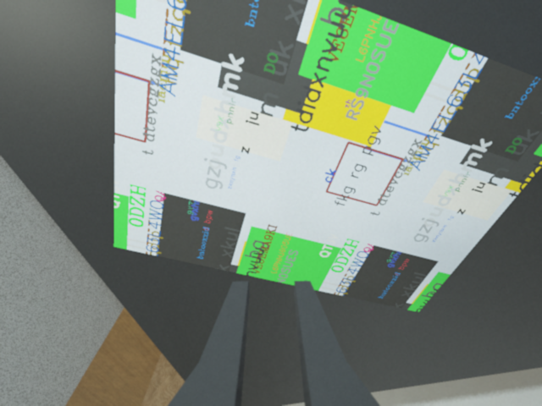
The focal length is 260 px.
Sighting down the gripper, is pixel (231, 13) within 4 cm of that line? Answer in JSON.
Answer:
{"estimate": false}
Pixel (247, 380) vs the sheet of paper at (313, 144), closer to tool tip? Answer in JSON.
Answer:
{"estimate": "sheet of paper at (313, 144)"}
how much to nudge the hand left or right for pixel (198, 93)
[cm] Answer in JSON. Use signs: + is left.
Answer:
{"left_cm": 4.5}
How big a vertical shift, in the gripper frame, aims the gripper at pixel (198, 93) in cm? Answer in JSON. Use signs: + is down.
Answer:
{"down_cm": -6.6}
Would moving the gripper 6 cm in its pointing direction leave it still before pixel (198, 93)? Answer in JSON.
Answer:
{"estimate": true}
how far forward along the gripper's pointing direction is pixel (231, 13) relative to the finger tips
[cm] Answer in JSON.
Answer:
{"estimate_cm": 9.8}
